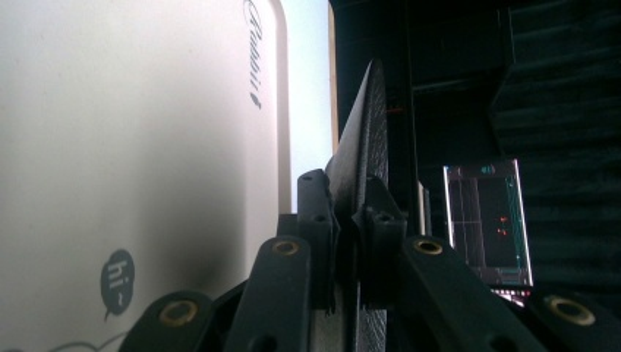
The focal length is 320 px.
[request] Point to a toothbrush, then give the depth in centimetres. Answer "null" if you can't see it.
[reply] null
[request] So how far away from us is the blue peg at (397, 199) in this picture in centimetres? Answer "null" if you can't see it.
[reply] null
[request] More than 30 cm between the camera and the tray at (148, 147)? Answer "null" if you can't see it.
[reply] nope
